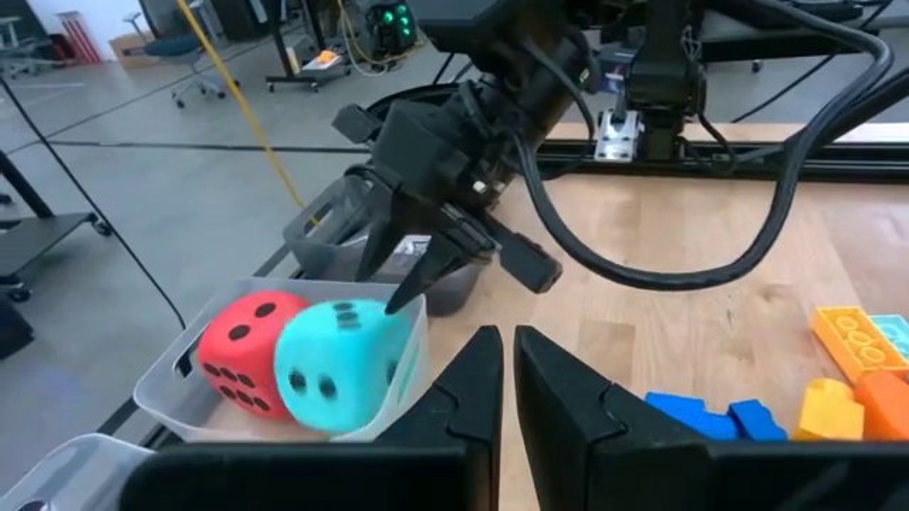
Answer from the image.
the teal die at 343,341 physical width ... 8.6 centimetres
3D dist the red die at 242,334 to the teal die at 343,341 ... 9.6 centimetres
